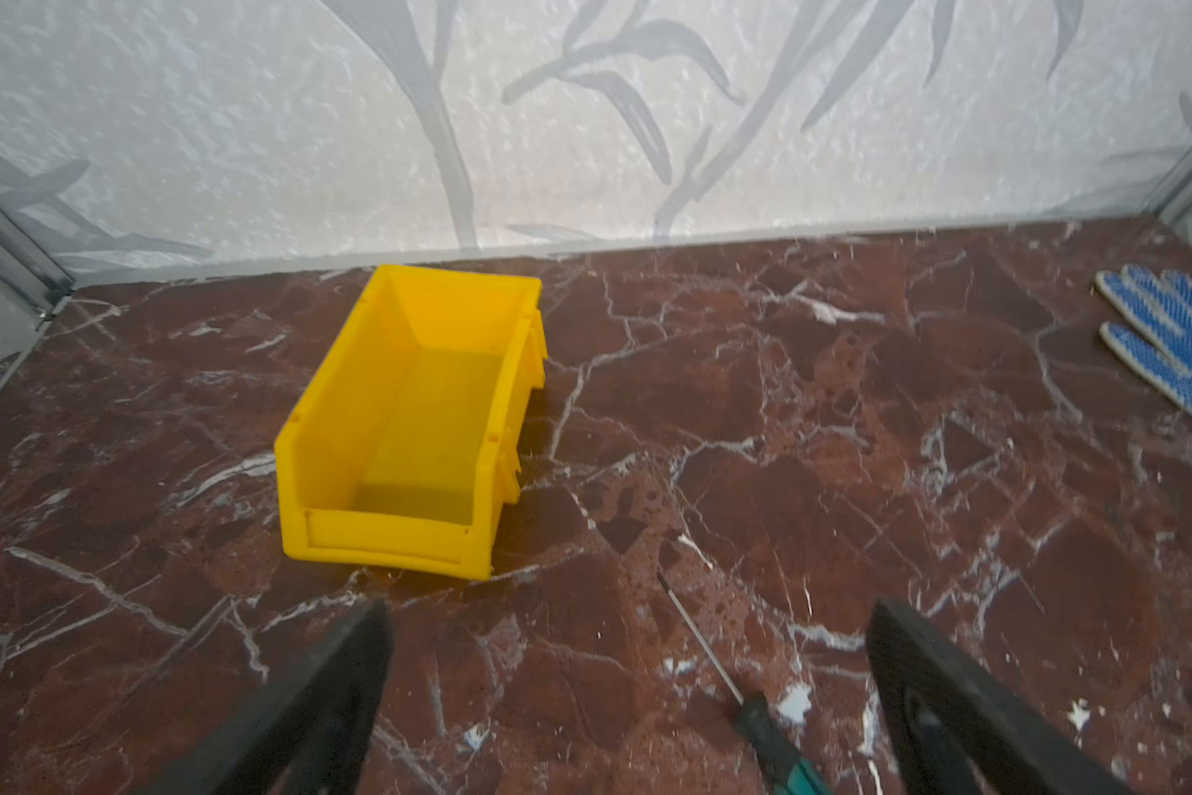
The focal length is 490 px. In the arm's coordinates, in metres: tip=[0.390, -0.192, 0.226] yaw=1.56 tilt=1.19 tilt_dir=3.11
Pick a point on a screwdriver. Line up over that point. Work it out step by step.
Screwdriver: at (779, 756)
Where the gripper would land: (605, 755)
Offset right in the image ≈ 0.088 m
Offset up in the image ≈ -0.001 m
Image right, in the arm's axes = (cos(yaw), sin(yaw)) = (cos(1.56), sin(1.56)) = (0.011, 1.000)
Image up, in the arm's axes = (-sin(yaw), cos(yaw)) = (-1.000, 0.011)
Move = offset right · image right + offset up · image up = 0.088 · (0.011, 1.000) + (-0.001) · (-1.000, 0.011) = (0.002, 0.088) m
Goal = tip + move = (0.390, -0.192) + (0.002, 0.088) = (0.392, -0.104) m
Distance to move = √(0.002² + 0.088²) = 0.088 m
Lined up already (within 0.02 m)? 0.088 ≥ 0.02, so no
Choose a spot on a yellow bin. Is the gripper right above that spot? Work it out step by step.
Yellow bin: at (397, 438)
Where the gripper would land: (605, 755)
Offset right in the image ≈ -0.154 m
Offset up in the image ≈ 0.172 m
Image right, in the arm's axes = (cos(yaw), sin(yaw)) = (cos(1.56), sin(1.56)) = (0.011, 1.000)
Image up, in the arm's axes = (-sin(yaw), cos(yaw)) = (-1.000, 0.011)
Move = offset right · image right + offset up · image up = -0.154 · (0.011, 1.000) + 0.172 · (-1.000, 0.011) = (-0.174, -0.152) m
Goal = tip + move = (0.390, -0.192) + (-0.174, -0.152) = (0.216, -0.344) m
Distance to move = √((-0.174)² + (-0.152)²) = 0.231 m
Lined up (within 0.02 m)? 0.231 ≥ 0.02, so no
